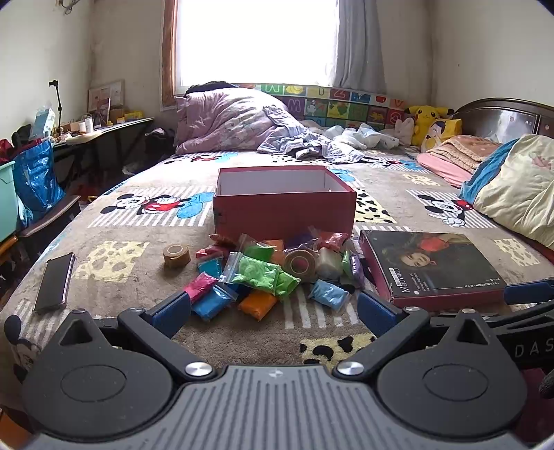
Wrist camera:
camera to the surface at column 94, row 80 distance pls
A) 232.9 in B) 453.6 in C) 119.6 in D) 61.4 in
D
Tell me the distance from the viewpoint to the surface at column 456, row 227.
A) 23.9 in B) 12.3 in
A
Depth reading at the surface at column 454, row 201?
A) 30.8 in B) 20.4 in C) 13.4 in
A
